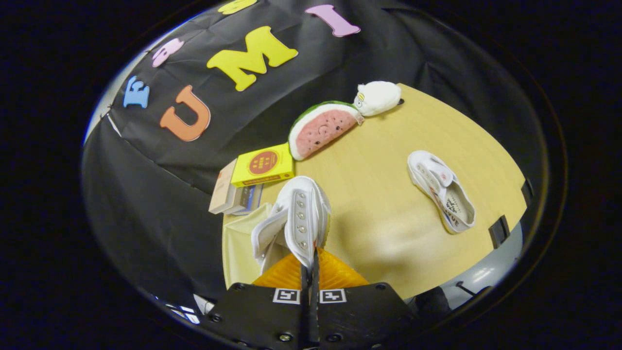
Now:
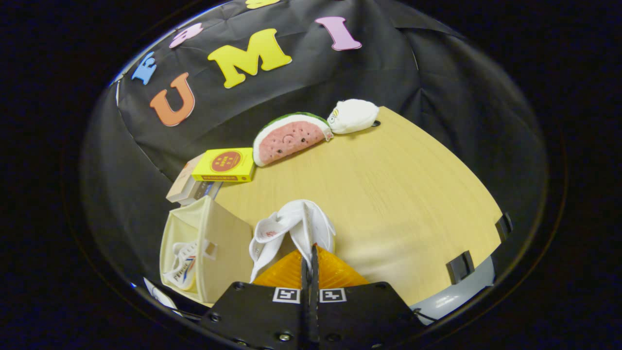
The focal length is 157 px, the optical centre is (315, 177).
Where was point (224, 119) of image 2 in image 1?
[246, 122]
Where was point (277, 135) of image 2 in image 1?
[312, 128]
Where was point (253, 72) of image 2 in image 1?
[263, 70]
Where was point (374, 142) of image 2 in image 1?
[404, 119]
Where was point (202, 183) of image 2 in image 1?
[244, 188]
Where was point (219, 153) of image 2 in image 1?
[253, 156]
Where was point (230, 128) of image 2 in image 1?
[255, 129]
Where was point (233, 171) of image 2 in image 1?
[274, 171]
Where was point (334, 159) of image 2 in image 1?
[373, 142]
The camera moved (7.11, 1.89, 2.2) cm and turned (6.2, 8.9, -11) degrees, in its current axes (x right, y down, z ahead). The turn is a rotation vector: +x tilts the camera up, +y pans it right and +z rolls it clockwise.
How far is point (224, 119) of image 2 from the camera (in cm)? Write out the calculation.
Match in image 1: (246, 122)
Lens distortion: too large to triangulate
Depth ≈ 65.7 cm
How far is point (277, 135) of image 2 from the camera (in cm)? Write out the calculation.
Match in image 1: (312, 128)
Lens distortion: too large to triangulate
Depth ≈ 50.2 cm
